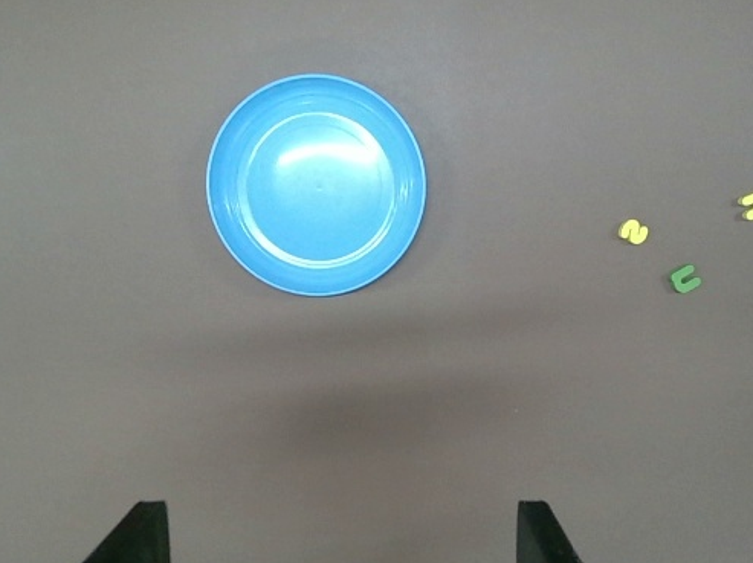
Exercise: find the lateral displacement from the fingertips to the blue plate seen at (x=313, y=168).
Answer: Left 0.054 m
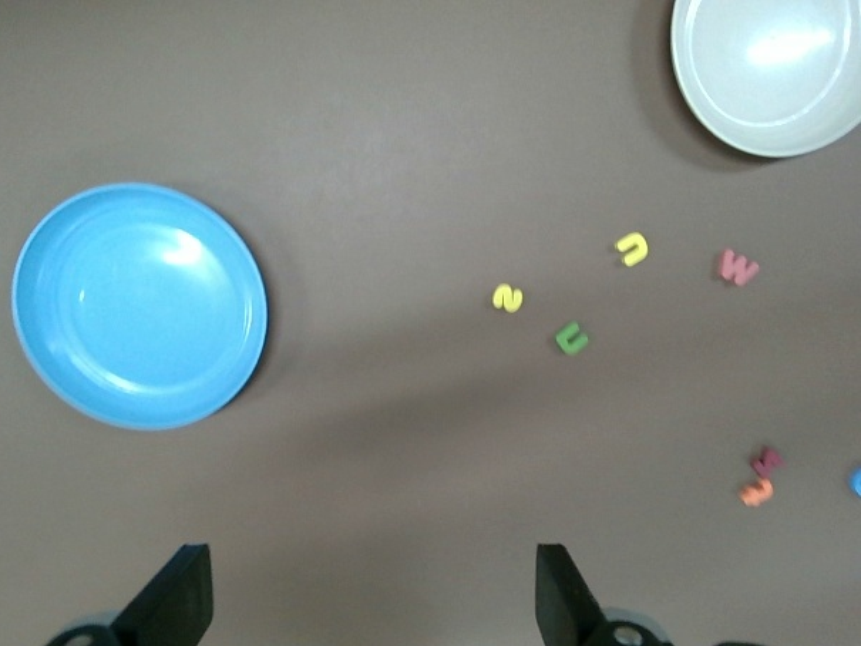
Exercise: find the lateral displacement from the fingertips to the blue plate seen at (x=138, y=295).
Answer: Left 0.216 m
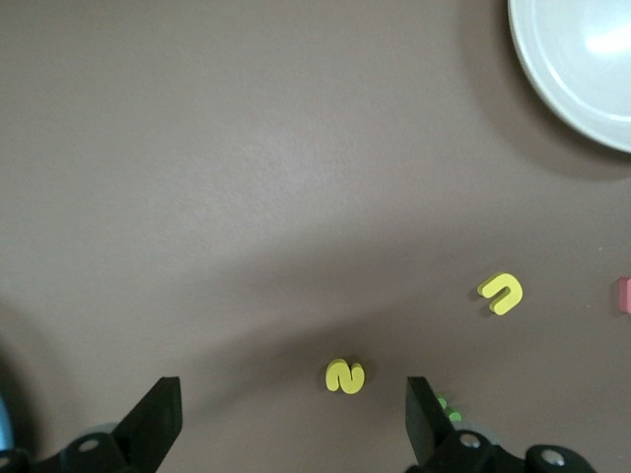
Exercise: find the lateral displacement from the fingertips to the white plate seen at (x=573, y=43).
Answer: Right 0.175 m
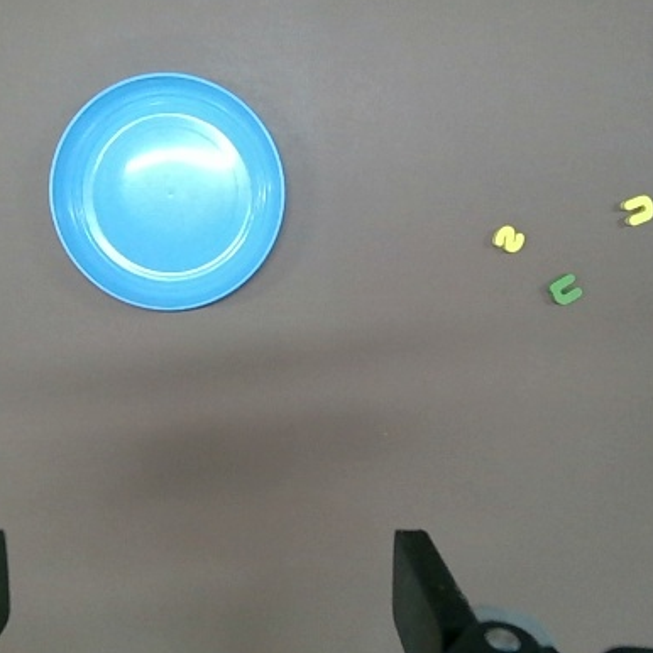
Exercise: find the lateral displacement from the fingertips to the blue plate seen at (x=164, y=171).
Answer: Left 0.059 m
